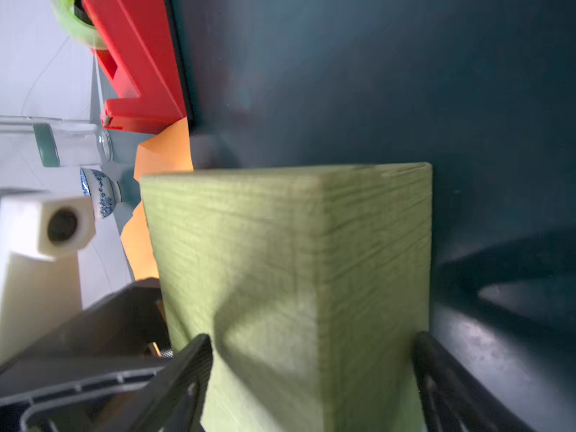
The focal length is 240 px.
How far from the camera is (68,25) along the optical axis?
0.220 meters

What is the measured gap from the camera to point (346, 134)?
4.95 inches

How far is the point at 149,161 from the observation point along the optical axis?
10.26 inches

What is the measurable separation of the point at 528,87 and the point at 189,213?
0.408 ft

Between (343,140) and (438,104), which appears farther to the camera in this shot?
(343,140)

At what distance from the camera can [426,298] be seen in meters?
0.095

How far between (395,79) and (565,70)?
0.054m

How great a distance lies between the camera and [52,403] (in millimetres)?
118

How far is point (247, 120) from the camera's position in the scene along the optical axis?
18.9 cm

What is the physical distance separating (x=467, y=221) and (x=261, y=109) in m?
0.143

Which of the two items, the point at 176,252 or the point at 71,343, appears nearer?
the point at 176,252

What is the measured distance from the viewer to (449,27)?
8.4 centimetres

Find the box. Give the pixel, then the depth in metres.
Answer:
(291,243), 0.054 metres

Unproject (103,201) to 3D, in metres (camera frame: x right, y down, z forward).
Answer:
(-0.405, -0.031, 0.572)

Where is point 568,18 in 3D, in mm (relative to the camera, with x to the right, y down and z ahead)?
(83, -55, 62)

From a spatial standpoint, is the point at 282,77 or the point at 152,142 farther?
the point at 152,142

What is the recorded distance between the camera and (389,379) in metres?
0.074

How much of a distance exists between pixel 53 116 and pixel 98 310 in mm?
823
